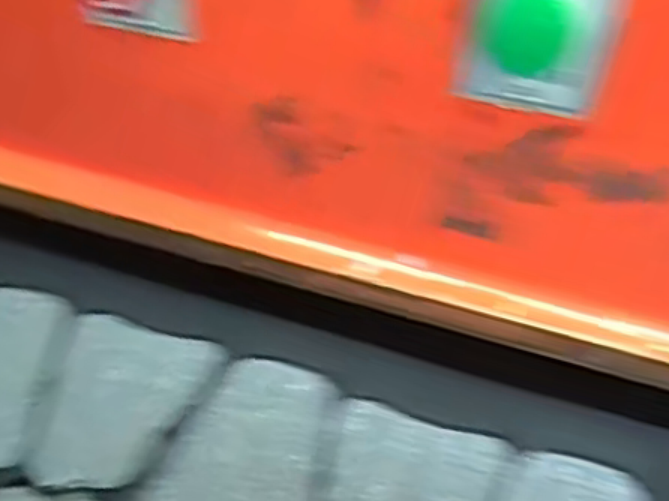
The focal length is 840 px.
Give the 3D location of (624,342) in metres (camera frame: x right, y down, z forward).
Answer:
(0.171, 0.057, 0.510)

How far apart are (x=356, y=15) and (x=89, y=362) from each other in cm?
28.6

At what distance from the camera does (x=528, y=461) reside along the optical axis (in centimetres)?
52.0

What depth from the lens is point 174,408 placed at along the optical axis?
0.535m

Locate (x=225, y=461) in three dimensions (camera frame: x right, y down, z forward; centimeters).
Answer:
(-6.9, 13.3, 51.3)

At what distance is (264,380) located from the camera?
22.02 inches

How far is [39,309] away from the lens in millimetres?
590

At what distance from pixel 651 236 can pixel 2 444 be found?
0.404m

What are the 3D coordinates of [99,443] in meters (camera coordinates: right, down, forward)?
(-0.150, 0.123, 0.515)

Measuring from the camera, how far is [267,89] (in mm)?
491

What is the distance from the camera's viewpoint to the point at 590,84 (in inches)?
16.39

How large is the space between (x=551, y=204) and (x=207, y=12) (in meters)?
0.210

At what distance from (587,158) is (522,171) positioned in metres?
0.034

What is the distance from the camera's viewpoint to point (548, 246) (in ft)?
1.607

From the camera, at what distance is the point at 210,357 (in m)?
0.564

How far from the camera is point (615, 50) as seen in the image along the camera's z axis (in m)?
0.403
